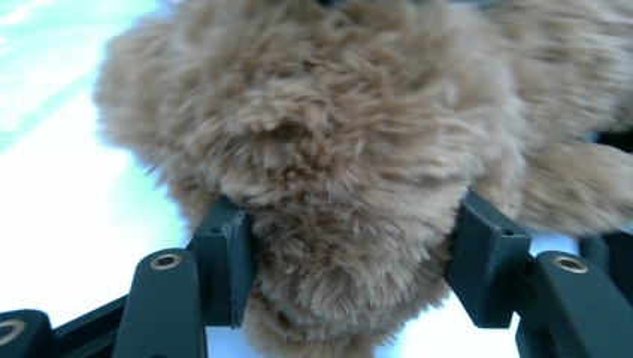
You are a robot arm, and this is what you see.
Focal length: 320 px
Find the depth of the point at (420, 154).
~73 mm
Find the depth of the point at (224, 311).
~72 mm
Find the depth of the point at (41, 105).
~189 mm
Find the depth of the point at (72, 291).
~137 mm
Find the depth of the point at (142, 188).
~167 mm
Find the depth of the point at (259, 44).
~77 mm
